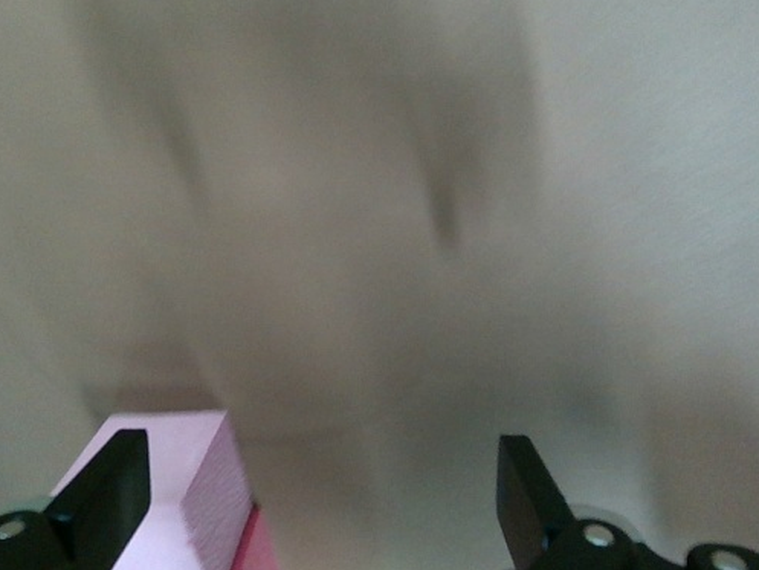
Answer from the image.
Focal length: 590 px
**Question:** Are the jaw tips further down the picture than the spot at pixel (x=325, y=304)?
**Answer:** Yes

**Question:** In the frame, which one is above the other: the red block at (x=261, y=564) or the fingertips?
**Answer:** The fingertips

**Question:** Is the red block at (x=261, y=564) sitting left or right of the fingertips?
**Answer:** Left

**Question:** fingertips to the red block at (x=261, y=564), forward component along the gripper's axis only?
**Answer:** About 12.1 centimetres

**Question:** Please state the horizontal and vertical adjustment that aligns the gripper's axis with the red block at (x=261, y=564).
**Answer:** Left: 4.0 centimetres; down: 11.1 centimetres

